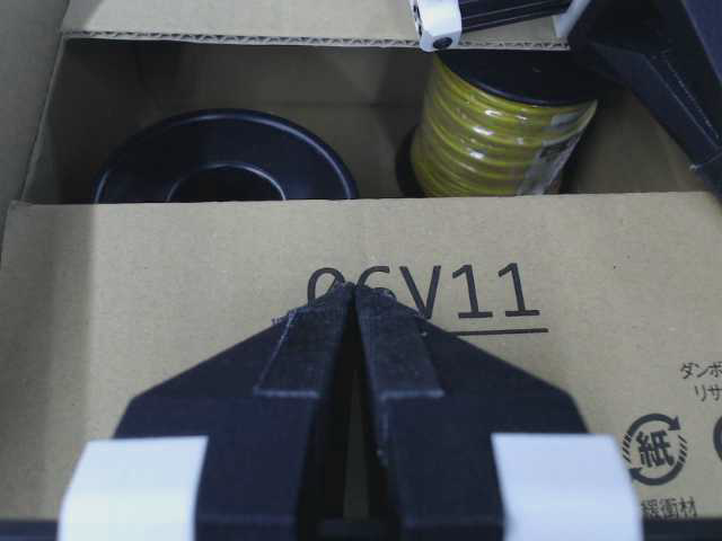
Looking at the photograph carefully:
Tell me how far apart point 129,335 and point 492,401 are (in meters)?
0.102

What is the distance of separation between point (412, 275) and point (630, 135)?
0.543 feet

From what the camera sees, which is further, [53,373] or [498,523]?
[53,373]

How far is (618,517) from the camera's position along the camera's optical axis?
0.077 meters

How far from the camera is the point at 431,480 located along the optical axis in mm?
78

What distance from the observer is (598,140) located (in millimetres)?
327

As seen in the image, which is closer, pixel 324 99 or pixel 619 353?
pixel 619 353

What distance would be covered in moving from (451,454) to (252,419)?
2.5 cm

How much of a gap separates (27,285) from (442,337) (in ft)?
0.346

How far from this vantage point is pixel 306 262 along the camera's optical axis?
0.593 feet

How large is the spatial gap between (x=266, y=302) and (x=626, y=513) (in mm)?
109

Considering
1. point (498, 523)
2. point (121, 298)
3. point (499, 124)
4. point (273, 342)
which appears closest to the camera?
point (498, 523)

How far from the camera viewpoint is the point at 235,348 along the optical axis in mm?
119

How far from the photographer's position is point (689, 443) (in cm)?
16.4

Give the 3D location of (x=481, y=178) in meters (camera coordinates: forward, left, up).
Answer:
(0.313, -0.053, 0.044)

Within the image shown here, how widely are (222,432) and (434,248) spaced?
4.24 inches

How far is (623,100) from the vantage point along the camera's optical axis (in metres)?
0.304

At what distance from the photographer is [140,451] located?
8.3cm

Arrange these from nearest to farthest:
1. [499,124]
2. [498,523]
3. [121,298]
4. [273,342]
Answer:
1. [498,523]
2. [273,342]
3. [121,298]
4. [499,124]

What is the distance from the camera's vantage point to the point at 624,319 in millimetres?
178

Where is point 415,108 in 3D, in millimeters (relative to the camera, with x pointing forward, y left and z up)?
(381, -31, 90)

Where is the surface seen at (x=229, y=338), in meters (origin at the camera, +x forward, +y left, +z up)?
(0.169, 0.029, -0.013)
